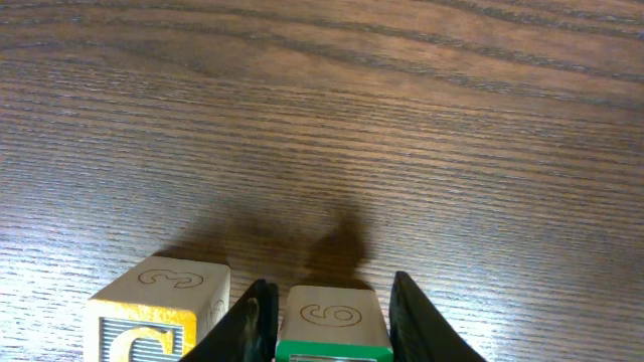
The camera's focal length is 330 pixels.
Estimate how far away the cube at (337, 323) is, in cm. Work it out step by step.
True size ≈ 2.8 cm
Endpoints: (282, 323), (384, 323)
Apparent size = 384 - 282 = 102 px
Distance = focal length · true size / apparent size = 330 · 2.8 / 102 = 9.1 cm
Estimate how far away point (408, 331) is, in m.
0.07
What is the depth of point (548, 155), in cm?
10.5
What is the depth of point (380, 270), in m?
0.11
